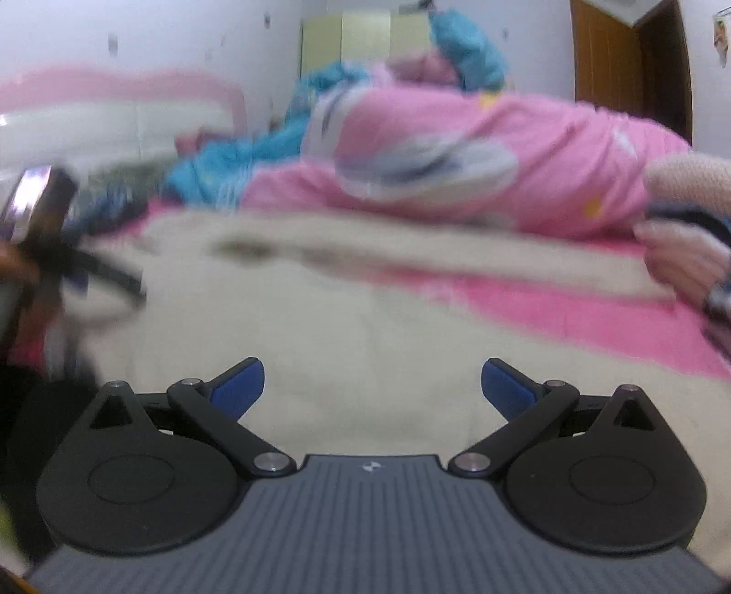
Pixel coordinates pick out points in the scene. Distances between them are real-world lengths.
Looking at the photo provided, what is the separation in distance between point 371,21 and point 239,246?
2.396 m

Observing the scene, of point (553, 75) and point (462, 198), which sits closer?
point (462, 198)

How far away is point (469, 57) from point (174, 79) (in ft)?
4.449

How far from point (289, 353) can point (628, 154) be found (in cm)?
80.1

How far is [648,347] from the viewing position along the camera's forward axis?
0.239 meters

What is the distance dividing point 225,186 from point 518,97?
70.1cm

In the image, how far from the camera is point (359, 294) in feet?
1.070

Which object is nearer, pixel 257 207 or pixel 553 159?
pixel 553 159

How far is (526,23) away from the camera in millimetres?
1907

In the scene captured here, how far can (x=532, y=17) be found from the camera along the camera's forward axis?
185.9 centimetres

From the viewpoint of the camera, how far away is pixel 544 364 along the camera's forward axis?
0.221 meters

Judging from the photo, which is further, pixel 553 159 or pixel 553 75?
pixel 553 75

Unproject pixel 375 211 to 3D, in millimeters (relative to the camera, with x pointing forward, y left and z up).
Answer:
(625, -6, 140)

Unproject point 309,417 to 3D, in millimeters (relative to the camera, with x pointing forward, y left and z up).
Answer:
(184, 36, -75)

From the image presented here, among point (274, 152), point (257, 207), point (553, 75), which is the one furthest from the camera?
point (553, 75)

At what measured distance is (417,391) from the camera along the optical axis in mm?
206

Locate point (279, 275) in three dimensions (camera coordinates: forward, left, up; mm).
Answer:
(367, 101, 12)

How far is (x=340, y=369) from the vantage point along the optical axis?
22.4 cm

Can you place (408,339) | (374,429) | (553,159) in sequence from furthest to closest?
(553,159) > (408,339) > (374,429)

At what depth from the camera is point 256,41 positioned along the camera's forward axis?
67.08 inches

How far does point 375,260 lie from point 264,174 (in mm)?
457

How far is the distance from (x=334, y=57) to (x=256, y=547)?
2678 millimetres

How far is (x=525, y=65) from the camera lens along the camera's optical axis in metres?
2.058
